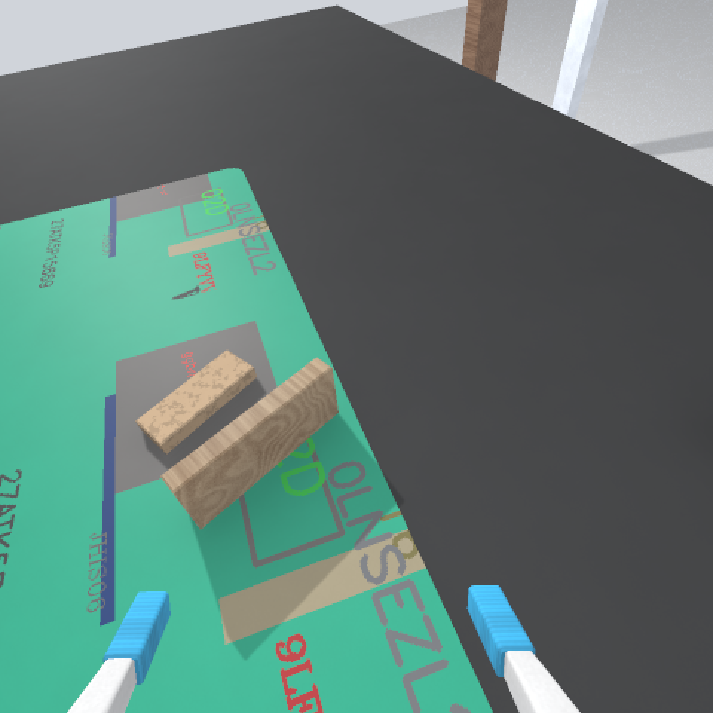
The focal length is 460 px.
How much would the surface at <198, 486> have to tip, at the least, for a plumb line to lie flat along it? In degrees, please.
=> 0°
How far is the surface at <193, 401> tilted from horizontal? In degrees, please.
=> 0°
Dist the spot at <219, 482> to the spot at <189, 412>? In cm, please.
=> 5.5 centimetres
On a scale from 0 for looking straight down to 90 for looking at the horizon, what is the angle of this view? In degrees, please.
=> 43°
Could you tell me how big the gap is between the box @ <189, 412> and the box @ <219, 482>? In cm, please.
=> 3.6 centimetres
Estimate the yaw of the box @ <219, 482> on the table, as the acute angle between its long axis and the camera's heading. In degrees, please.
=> 47°
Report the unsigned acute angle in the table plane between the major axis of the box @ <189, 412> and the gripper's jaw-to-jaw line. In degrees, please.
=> 47°
